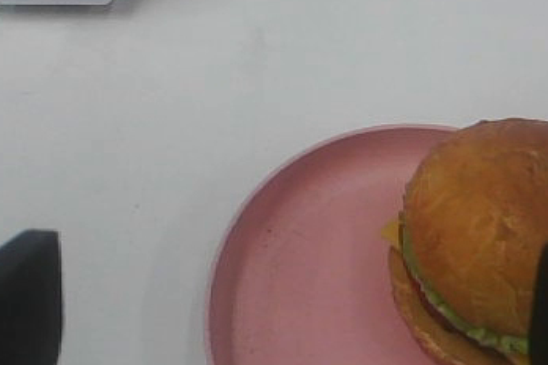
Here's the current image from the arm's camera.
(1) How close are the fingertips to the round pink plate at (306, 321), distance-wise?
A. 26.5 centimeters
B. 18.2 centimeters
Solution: A
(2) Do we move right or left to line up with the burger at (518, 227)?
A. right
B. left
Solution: A
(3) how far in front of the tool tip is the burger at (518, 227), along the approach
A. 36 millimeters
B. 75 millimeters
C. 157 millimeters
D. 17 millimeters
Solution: C
